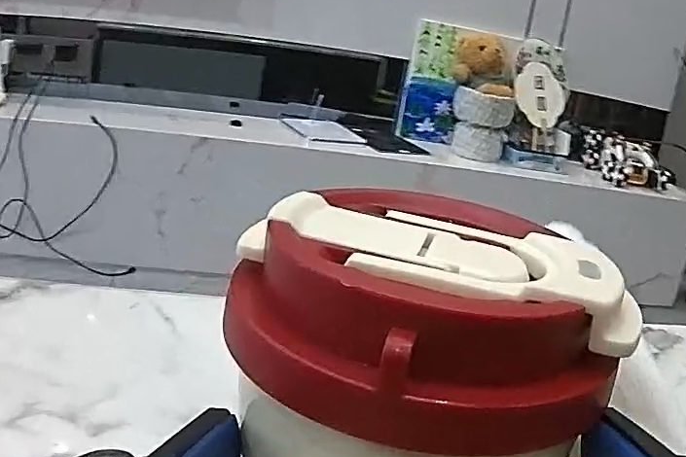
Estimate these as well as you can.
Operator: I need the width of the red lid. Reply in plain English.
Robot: My estimate is 0.024 meters.
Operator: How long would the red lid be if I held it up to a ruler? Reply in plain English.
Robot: I'd say 0.065 meters.
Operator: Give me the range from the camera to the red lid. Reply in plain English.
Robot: It's 0.106 meters away.
